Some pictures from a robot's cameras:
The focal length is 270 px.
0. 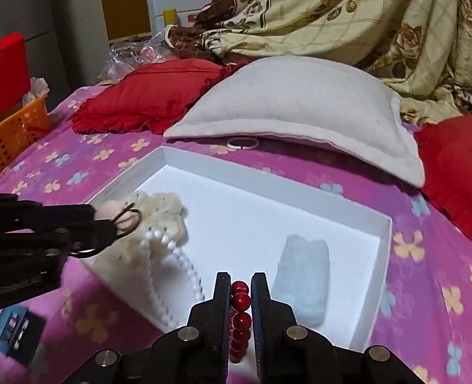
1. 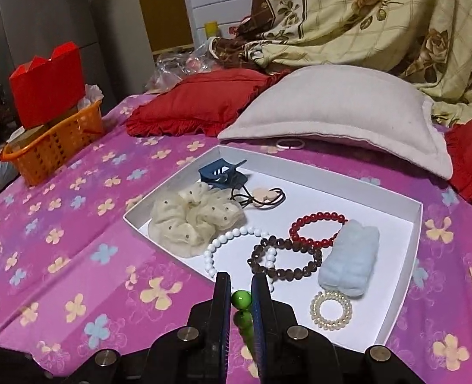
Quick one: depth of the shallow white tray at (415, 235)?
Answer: Looking through the camera, the shallow white tray at (415, 235) is about 25.0 cm away.
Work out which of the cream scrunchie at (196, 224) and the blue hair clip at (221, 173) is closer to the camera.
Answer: Between the blue hair clip at (221, 173) and the cream scrunchie at (196, 224), the nearer to the camera turns out to be the cream scrunchie.
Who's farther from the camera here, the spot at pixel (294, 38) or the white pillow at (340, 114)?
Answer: Between the spot at pixel (294, 38) and the white pillow at (340, 114), the more distant from the lens is the spot at pixel (294, 38).
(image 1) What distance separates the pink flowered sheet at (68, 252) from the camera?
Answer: The scene depth at the pink flowered sheet at (68, 252) is 34.1 cm.
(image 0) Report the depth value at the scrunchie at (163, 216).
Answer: The image puts the scrunchie at (163, 216) at a depth of 28.0 cm.
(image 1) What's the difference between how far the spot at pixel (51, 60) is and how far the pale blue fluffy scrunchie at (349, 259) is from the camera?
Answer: The extra depth of the spot at pixel (51, 60) over the pale blue fluffy scrunchie at (349, 259) is 22.7 cm.
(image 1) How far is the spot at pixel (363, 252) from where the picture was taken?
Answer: Looking through the camera, the spot at pixel (363, 252) is about 22.6 cm away.
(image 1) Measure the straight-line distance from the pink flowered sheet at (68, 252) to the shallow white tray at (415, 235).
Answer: The vector from the pink flowered sheet at (68, 252) to the shallow white tray at (415, 235) has a length of 47.1 cm.
